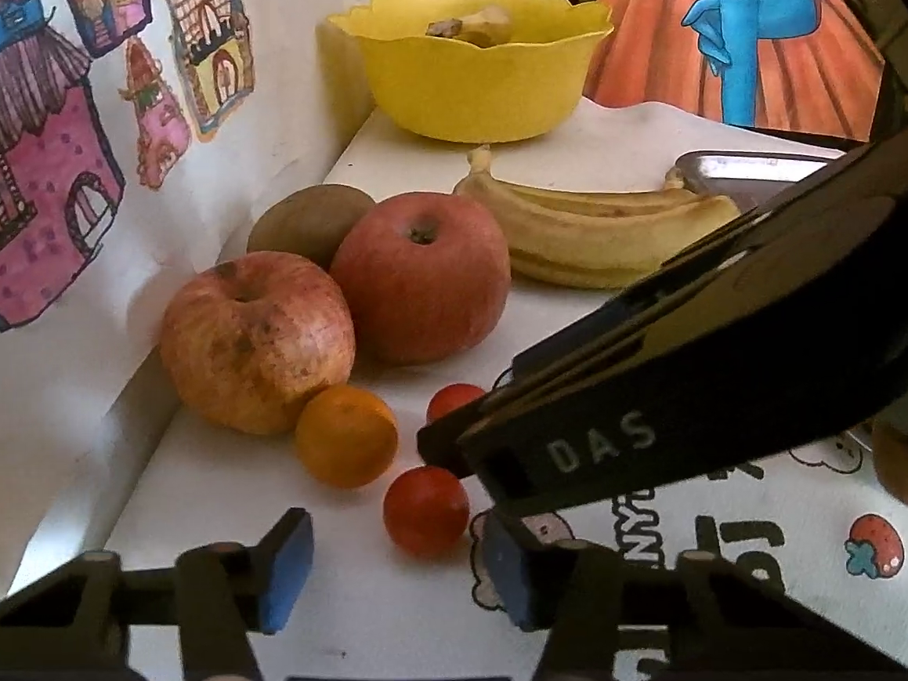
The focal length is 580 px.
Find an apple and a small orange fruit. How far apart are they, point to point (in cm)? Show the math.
Apple: pixel (257, 334), depth ≈ 17.3 cm
Small orange fruit: pixel (348, 429), depth ≈ 17.8 cm
Gap across the image ≈ 4.0 cm
Depth gap = 17.8 - 17.3 = 0.5 cm
Total distance = sqrt(gap across the image^2 + depth gap^2) = sqrt(4.0^2 + 0.5^2) = 4.0 cm
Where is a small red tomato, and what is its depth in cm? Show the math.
Location: (426, 500)
Opposite edges: (426, 466), (426, 557)
Span in pixels = 557 - 466 = 91 px
Physical span ≈ 2.6 cm
Depth = focal length * physical span / span in pixels = 580 * 2.6 / 91 = 16.6 cm
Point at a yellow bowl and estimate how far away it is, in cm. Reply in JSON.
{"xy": [448, 89], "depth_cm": 35.7}
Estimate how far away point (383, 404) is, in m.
0.186
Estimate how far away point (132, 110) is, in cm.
17.4
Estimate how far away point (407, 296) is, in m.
0.203
